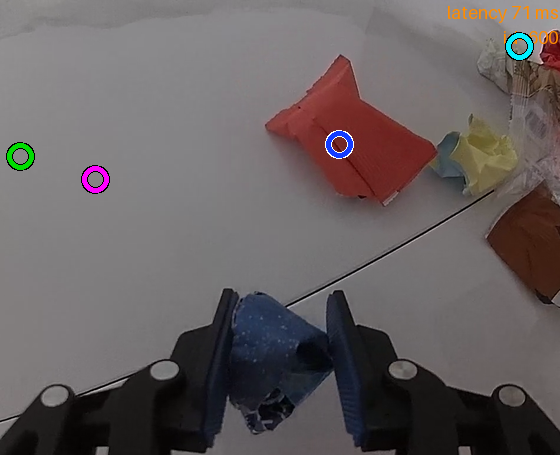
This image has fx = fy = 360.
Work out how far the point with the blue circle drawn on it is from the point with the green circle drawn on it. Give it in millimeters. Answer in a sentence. distance from the point with the blue circle drawn on it to the point with the green circle drawn on it is roughly 188 mm
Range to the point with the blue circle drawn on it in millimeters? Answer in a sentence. The point with the blue circle drawn on it sits 159 mm from the camera.
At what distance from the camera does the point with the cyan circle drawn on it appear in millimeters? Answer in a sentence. From the viewpoint of this photo, the point with the cyan circle drawn on it is 226 mm away.
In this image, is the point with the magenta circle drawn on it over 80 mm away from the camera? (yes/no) Yes.
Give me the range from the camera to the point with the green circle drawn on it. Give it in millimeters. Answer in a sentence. Along the camera's viewing axis, the point with the green circle drawn on it is 179 mm out.
